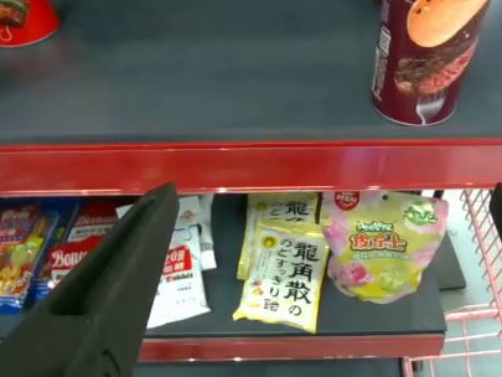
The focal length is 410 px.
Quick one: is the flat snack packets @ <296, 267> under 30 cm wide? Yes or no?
Yes.
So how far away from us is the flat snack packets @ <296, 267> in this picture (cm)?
The camera is 68.0 cm from the flat snack packets @ <296, 267>.
